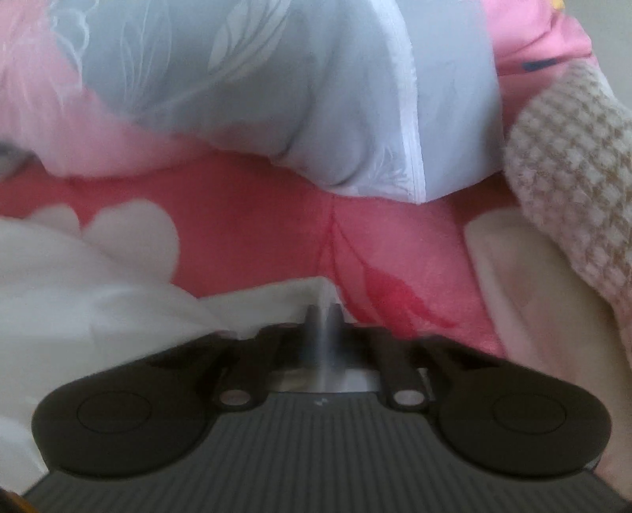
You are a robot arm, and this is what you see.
Operator: Depth reading at the pink bed seen at column 256, row 205? I need it in centimeters. Just the number.
Robot: 21.6
Operator: How far into the scene is pixel column 140, row 69, counting from the camera? I need it in centimeters. Just the number.
Robot: 9.2
Operator: Estimate the camera's range to pixel column 243, row 208. I need it in centimeters. Just the number.
Robot: 21.3
Operator: What's the distance to pixel column 547, row 143 from the camera position? I need it in centimeters. Just the number.
Robot: 12.8
